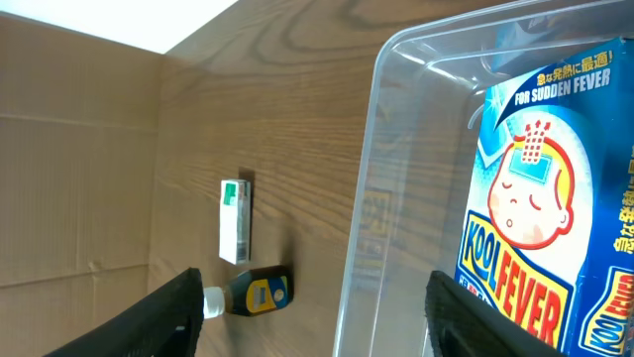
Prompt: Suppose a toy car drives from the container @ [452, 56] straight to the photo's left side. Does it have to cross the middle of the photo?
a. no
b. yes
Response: b. yes

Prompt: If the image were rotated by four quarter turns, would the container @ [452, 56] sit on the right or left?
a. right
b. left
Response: a. right

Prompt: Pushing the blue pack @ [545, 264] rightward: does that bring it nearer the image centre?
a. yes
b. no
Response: b. no

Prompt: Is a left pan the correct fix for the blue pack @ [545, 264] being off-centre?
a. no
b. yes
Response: a. no

